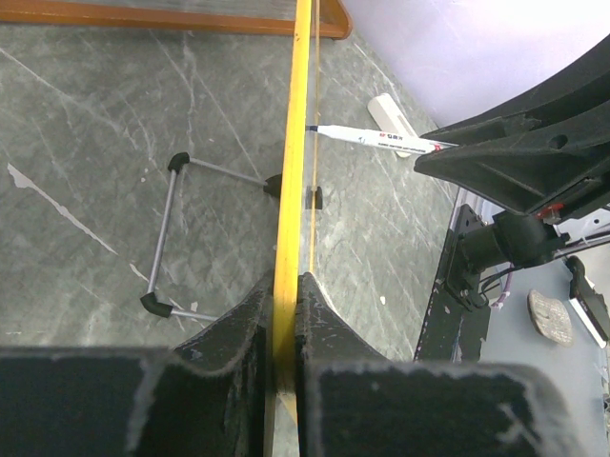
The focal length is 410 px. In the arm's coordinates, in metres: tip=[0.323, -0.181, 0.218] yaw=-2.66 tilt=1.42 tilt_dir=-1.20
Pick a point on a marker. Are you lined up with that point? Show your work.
Marker: at (413, 145)
Spot straight below the gripper: (125, 363)
Gap right in the picture ≈ 0.091 m
Gap up in the picture ≈ 0.112 m
Picture right, in the arm's axes = (cos(yaw), sin(yaw)) = (cos(-2.66), sin(-2.66)) = (-0.886, -0.463)
Picture up, in the arm's axes = (-sin(yaw), cos(yaw)) = (0.463, -0.886)
Move = gap right × picture right + gap up × picture up = 0.091 × (-0.886, -0.463) + 0.112 × (0.463, -0.886) = (-0.029, -0.141) m
Target = tip + move = (0.323, -0.181) + (-0.029, -0.141) = (0.294, -0.322) m
Length of the move = √((-0.029)² + (-0.141)²) = 0.144 m
Lined up (within 0.02 m)? 0.144 ≥ 0.02, so no
